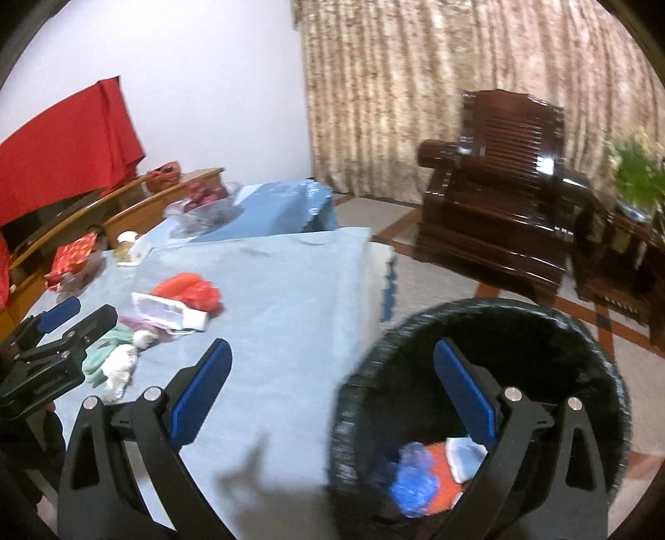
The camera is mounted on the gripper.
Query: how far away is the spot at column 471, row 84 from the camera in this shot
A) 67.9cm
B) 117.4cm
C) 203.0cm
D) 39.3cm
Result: B) 117.4cm
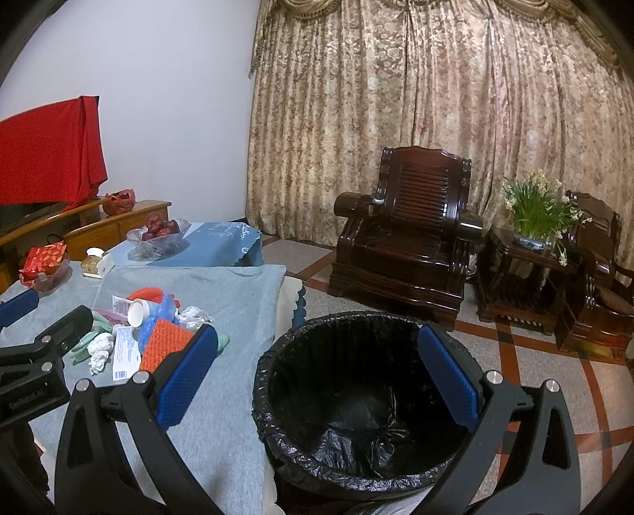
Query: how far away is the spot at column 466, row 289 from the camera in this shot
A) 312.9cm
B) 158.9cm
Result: B) 158.9cm
